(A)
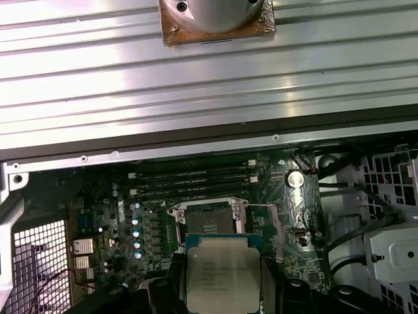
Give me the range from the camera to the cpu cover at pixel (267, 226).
32.4 cm
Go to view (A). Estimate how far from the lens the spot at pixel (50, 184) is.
23.0 cm
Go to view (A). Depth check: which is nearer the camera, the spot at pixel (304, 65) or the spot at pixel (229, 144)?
The spot at pixel (229, 144)
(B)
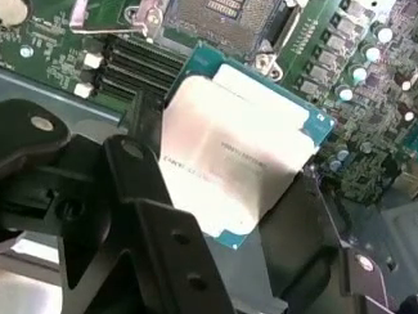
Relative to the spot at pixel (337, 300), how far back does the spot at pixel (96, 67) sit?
18.9 cm
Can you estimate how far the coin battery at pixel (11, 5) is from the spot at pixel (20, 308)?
22.8 cm
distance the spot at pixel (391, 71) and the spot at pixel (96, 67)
18.0 cm
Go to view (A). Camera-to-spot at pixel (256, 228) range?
32.4 cm
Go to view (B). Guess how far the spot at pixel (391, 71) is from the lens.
32.4 cm
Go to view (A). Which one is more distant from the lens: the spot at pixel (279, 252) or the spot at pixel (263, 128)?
The spot at pixel (279, 252)
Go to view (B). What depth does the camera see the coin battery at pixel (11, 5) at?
29.0 cm
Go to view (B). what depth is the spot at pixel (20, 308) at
38.4 cm
